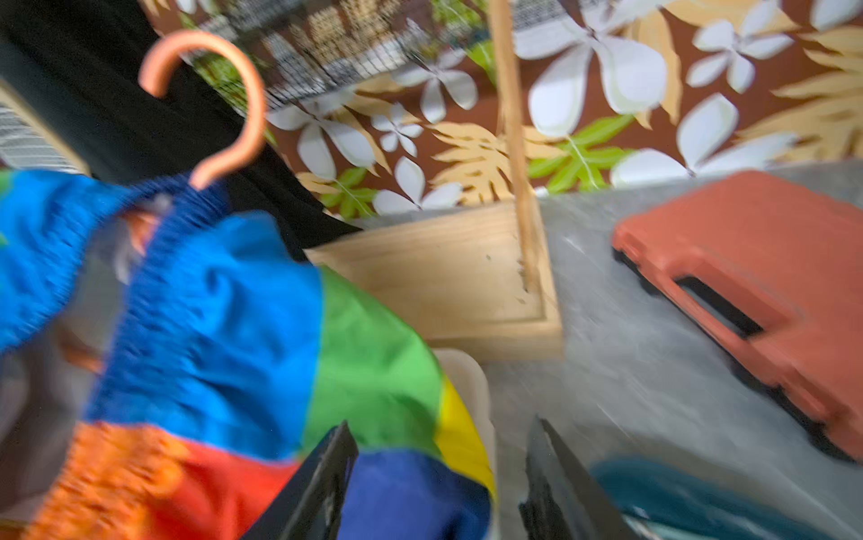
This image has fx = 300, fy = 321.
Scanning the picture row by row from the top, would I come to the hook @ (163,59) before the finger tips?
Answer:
yes
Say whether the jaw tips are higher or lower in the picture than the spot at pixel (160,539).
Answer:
higher
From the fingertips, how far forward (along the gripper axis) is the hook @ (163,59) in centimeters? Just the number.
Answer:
10.8
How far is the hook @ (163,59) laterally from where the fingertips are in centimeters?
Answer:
13.3 to the left
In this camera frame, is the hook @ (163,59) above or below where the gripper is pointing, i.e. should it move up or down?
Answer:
up
